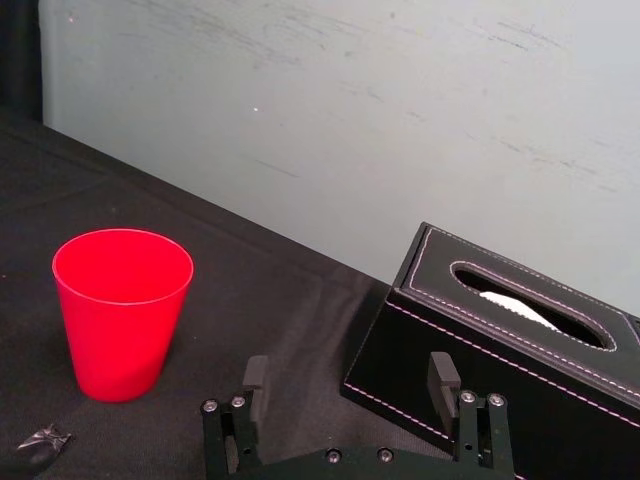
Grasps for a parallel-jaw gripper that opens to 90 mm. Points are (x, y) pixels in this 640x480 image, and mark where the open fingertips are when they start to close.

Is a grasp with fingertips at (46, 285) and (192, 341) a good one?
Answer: Yes

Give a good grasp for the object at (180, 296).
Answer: [[28, 306], [205, 307]]

